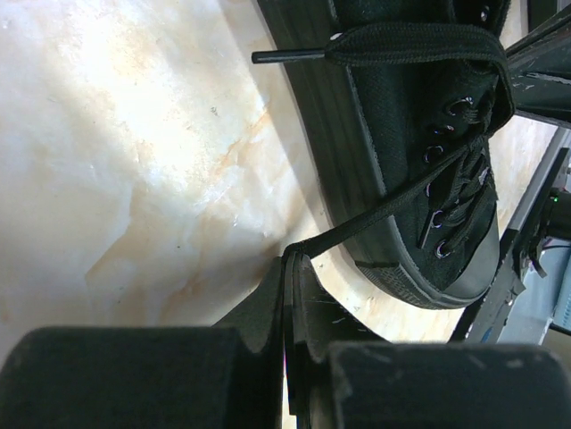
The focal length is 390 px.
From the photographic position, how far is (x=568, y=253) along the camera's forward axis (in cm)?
79.7

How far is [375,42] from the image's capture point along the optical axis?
10.2cm

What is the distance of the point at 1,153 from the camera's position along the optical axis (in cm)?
8.1

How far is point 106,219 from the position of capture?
0.330ft

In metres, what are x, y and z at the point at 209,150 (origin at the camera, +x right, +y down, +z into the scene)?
(-0.023, -0.020, 0.118)

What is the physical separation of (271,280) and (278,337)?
0.137ft

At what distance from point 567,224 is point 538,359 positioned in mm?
540

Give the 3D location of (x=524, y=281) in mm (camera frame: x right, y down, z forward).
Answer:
(331, 93, 525)

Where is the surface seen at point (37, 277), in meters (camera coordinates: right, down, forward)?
(-0.059, 0.015, 0.092)

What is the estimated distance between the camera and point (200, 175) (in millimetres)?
118

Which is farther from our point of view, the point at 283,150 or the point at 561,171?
the point at 561,171

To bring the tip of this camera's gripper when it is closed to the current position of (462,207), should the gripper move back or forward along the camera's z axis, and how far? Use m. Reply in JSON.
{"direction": "forward", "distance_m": 0.021}

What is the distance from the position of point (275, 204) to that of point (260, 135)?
0.03 meters

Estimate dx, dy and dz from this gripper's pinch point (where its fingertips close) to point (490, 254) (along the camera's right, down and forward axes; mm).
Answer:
(110, 2, 59)

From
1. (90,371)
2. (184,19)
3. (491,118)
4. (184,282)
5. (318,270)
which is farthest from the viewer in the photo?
(318,270)

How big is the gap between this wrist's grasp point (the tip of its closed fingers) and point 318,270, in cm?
3.1

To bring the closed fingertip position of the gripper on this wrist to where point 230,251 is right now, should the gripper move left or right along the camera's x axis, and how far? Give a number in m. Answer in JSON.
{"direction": "left", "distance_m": 0.021}

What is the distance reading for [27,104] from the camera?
0.08m

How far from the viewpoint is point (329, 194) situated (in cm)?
15.8

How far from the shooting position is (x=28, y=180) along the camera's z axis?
8.6cm

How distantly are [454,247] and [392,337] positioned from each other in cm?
10.4

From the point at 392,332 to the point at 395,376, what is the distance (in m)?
0.24

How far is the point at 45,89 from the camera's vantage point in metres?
0.08

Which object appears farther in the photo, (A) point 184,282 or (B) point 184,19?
(A) point 184,282

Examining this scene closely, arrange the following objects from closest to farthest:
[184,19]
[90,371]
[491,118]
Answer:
[90,371]
[184,19]
[491,118]

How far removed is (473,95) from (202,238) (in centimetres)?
10.1

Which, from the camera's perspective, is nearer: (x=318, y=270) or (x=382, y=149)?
(x=382, y=149)
